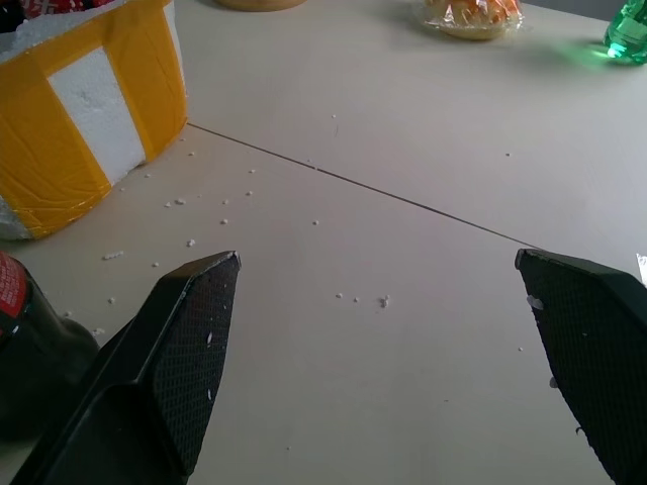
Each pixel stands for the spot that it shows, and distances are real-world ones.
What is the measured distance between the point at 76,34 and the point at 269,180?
0.135 metres

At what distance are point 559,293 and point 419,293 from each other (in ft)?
0.458

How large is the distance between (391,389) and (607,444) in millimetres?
119

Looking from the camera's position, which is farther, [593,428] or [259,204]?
[259,204]

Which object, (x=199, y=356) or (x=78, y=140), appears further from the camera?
(x=78, y=140)

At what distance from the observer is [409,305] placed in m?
0.216

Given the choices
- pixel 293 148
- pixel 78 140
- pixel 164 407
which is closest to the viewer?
pixel 164 407

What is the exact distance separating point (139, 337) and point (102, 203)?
0.233 m

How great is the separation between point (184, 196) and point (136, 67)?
3.36 inches

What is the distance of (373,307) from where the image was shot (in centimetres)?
21.5

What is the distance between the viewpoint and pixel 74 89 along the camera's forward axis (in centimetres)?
21.1

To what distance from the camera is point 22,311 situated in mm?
143

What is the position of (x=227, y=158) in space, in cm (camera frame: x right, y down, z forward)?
(-6.7, -6.0, 29.5)

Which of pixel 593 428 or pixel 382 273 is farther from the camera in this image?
pixel 382 273

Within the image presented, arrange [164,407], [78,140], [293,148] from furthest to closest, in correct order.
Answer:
[293,148] > [78,140] > [164,407]

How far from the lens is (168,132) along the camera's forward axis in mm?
295

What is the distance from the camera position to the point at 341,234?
0.250m

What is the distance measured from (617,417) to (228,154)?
276mm

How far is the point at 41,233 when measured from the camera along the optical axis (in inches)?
9.25

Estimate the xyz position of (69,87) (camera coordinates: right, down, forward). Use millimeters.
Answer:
(-132, -80, 209)

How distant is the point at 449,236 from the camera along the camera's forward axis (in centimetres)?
25.3

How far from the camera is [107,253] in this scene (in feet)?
0.773

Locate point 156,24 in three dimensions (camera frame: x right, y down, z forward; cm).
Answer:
(-10.3, -13.6, 25.2)
